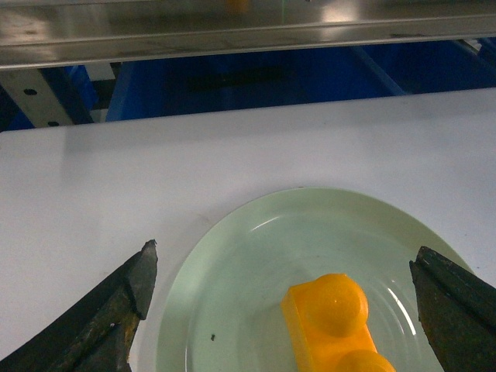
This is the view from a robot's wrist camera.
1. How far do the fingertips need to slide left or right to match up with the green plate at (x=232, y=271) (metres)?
Just about 0.022 m to the left.
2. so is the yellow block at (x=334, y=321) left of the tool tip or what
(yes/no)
No
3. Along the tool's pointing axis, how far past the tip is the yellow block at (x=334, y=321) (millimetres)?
The yellow block at (x=334, y=321): 9 mm.
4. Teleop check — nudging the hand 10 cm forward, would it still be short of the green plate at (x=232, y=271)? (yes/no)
No
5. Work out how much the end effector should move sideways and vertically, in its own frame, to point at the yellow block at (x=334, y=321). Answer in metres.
It's 0.024 m to the right and 0.042 m down in the gripper's frame.
